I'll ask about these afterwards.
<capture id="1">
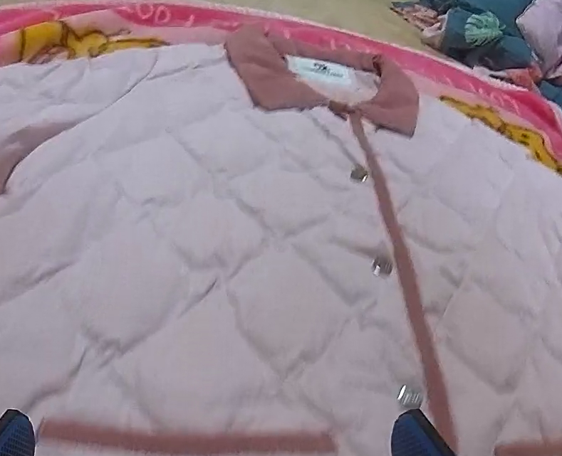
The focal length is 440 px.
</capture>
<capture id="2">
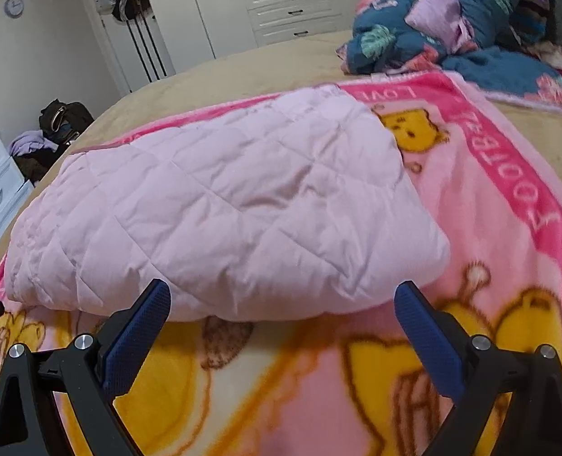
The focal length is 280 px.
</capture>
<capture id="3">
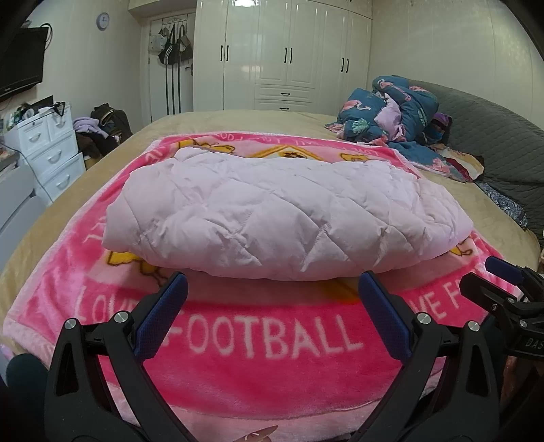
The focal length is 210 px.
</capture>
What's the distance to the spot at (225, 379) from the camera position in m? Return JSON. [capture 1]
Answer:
{"answer_m": 0.210}
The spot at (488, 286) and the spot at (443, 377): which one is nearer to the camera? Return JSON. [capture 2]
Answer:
{"answer": "spot at (443, 377)"}
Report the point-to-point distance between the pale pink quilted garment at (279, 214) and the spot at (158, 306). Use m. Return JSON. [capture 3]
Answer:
{"answer_m": 0.168}
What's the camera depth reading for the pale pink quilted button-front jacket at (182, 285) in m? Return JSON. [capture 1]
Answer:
{"answer_m": 0.249}
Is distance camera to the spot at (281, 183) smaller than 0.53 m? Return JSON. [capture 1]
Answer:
{"answer": true}
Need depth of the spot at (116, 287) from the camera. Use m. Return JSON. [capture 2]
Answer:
{"answer_m": 0.205}
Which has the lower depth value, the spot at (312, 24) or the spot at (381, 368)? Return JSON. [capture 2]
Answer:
{"answer": "spot at (381, 368)"}
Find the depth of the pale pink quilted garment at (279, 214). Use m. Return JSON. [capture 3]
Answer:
{"answer_m": 0.230}
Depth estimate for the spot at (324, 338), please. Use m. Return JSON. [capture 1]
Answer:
{"answer_m": 0.245}
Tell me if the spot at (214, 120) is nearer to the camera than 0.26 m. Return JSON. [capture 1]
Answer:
{"answer": false}
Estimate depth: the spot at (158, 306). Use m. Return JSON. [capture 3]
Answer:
{"answer_m": 0.077}
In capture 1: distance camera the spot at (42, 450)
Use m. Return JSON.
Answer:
{"answer_m": 0.159}
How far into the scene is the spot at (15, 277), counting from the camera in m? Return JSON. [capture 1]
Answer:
{"answer_m": 0.219}
